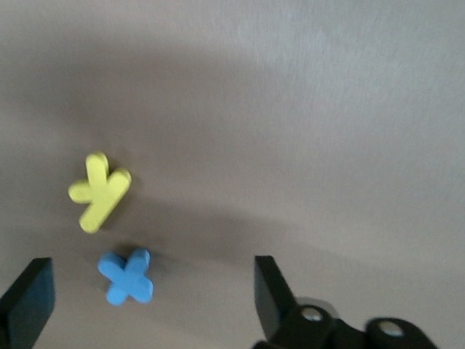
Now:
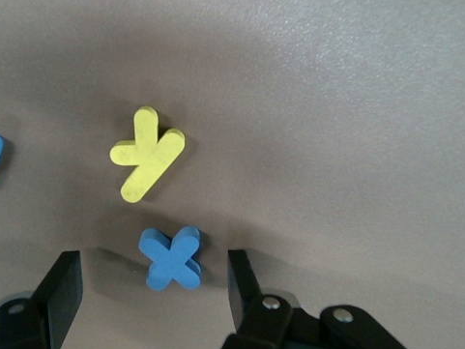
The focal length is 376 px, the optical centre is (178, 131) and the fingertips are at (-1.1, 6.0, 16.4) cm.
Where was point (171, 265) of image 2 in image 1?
[126, 283]
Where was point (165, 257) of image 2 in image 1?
[121, 277]
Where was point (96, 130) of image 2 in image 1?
[59, 173]
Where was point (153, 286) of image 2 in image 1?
[112, 301]
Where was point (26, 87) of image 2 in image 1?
out of view
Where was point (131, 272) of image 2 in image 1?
[95, 288]
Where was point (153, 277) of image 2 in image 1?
[112, 294]
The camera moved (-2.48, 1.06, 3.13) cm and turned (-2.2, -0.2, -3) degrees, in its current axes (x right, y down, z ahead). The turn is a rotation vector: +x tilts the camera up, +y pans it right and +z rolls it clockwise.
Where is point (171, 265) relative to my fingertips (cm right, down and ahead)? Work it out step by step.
Match in image 1: (126, 283)
Lens distortion: small
With the camera's turn undone = (126, 283) rotated by (2.2, 0.2, 3) degrees = (121, 264)
Shift in x = 121 - 171 = -50 px
Pixels from centre = 121 - 178 = -57 px
Depth = (focal length * move right - pixels from centre * move ahead) / shift = (376 * (-2.48) - (-57) * 3.13) / (-50) = (-932.48 - (-178.41)) / (-50) = -754.07 / (-50) = 15.1 cm
Right of the camera = (x - centre x) * depth / focal length = (171 - 178) * 15.1 / 376 = -0.3 cm
Down from the camera = (y - centre y) * depth / focal length = (265 - 131) * 15.1 / 376 = 5.4 cm
From the fingertips = (right, down, depth) - fingertips = (-0.3, 5.4, 15.1) - (-1.1, 6.0, 16.4) = (0.8, -0.6, -1.3) cm
If I closed now, would that point be between the fingertips? yes
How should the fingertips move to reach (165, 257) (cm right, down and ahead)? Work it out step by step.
Match in image 1: (121, 277)
Lens distortion: small
With the camera's turn undone = (121, 277) rotated by (2.2, 0.2, 3) degrees = (116, 257)
Shift in x = 116 - 165 = -49 px
Pixels from centre = 116 - 178 = -62 px
Depth = (focal length * move right - pixels from centre * move ahead) / shift = (376 * (-2.48) - (-62) * 3.13) / (-49) = (-932.48 - (-194.06)) / (-49) = -738.42 / (-49) = 15.1 cm
Right of the camera = (x - centre x) * depth / focal length = (165 - 178) * 15.1 / 376 = -0.5 cm
Down from the camera = (y - centre y) * depth / focal length = (257 - 131) * 15.1 / 376 = 5.1 cm
From the fingertips = (right, down, depth) - fingertips = (-0.5, 5.1, 15.1) - (-1.1, 6.0, 16.4) = (0.6, -0.9, -1.3) cm
If I closed now, would that point be between the fingertips? yes
